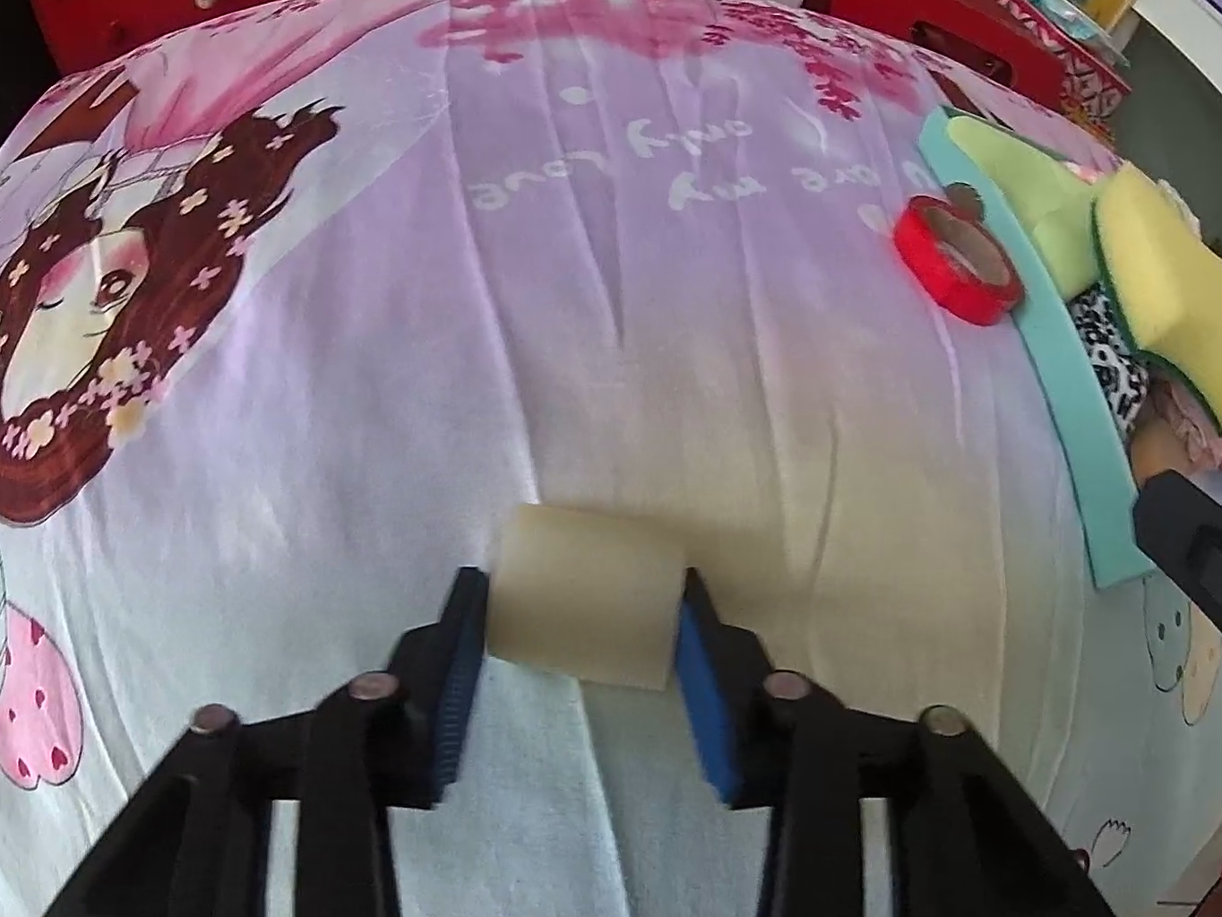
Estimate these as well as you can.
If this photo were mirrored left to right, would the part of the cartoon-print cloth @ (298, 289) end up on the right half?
yes

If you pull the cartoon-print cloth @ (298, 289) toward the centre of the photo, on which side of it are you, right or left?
right

